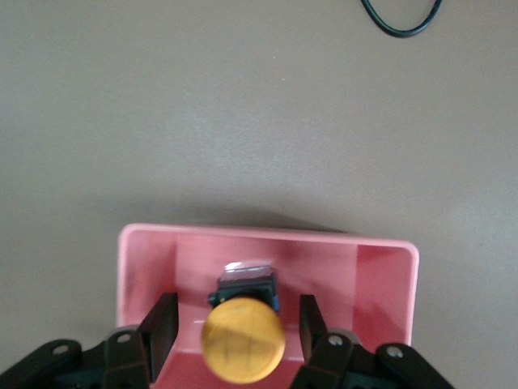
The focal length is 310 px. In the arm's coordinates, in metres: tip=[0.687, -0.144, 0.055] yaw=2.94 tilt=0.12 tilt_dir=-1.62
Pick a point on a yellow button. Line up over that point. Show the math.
Yellow button: pixel (244, 338)
Where the gripper would land: (240, 309)
Offset right in the picture ≈ 0.004 m
Offset up in the picture ≈ -0.003 m
Picture right, in the arm's axes = (cos(yaw), sin(yaw)) = (cos(2.94), sin(2.94)) = (-0.980, 0.200)
Picture up, in the arm's axes = (-sin(yaw), cos(yaw)) = (-0.200, -0.980)
Move = offset right * picture right + offset up * picture up = 0.004 * (-0.980, 0.200) + (-0.003) * (-0.200, -0.980) = (-0.003, 0.004) m
Goal = tip + move = (0.687, -0.144) + (-0.003, 0.004) = (0.684, -0.140) m
Length of the move = sqrt((-0.003)^2 + 0.004^2) = 0.005 m
Already lined up (within 0.02 m)? 0.005 < 0.02, so yes
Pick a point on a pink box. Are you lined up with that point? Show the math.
Pink box: pixel (362, 279)
Where the gripper would land: (240, 309)
Offset right in the picture ≈ 0.078 m
Offset up in the picture ≈ 0.003 m
Picture right, in the arm's axes = (cos(yaw), sin(yaw)) = (cos(2.94), sin(2.94)) = (-0.980, 0.200)
Picture up, in the arm's axes = (-sin(yaw), cos(yaw)) = (-0.200, -0.980)
Move = offset right * picture right + offset up * picture up = 0.078 * (-0.980, 0.200) + 0.003 * (-0.200, -0.980) = (-0.077, 0.013) m
Goal = tip + move = (0.687, -0.144) + (-0.077, 0.013) = (0.610, -0.131) m
Length of the move = sqrt((-0.077)^2 + 0.013^2) = 0.078 m
Lined up (within 0.02 m)? 0.078 >= 0.02, so no
